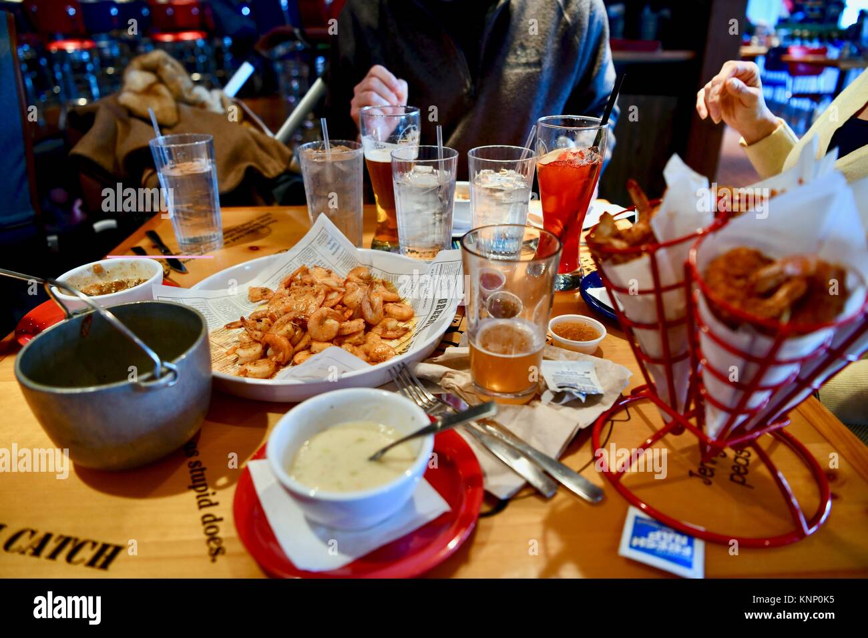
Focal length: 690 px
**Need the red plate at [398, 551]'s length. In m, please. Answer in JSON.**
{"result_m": 0.151}

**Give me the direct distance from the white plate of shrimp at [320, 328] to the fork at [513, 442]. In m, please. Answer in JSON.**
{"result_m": 0.216}

